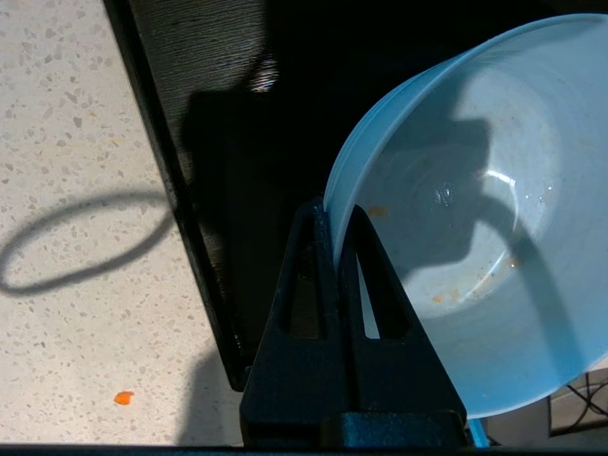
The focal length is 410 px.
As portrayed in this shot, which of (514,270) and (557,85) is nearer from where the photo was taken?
(557,85)

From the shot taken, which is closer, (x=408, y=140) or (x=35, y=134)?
(x=408, y=140)

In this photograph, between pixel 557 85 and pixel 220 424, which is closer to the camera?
pixel 557 85

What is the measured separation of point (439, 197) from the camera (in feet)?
0.556

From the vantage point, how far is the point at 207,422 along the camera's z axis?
25.7cm

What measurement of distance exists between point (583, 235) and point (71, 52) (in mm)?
224

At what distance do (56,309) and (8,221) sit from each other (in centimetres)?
5.4

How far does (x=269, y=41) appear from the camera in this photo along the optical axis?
6.82 inches

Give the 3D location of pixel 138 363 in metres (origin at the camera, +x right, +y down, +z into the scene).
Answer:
(-0.099, 0.080, 0.241)

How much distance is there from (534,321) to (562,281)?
0.018 m

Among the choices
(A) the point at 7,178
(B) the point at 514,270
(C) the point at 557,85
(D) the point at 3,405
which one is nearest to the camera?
(C) the point at 557,85

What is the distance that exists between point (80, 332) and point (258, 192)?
13.7 cm

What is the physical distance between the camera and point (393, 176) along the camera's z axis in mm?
163

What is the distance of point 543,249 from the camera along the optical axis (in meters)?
0.167

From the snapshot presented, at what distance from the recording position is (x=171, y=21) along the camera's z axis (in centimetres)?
17.3

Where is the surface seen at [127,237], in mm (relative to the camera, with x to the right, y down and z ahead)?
(-92, 5, 213)

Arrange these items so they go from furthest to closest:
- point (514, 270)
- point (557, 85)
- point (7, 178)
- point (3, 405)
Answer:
point (3, 405) > point (7, 178) > point (514, 270) > point (557, 85)

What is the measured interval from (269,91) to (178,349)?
153 mm

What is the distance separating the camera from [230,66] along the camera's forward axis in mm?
177

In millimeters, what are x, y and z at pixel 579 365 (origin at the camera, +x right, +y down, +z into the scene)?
(95, 48, 145)

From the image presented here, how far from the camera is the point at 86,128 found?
19.3cm

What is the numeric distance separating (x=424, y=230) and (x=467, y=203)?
2.1 cm

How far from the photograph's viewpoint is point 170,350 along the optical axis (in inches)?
9.37
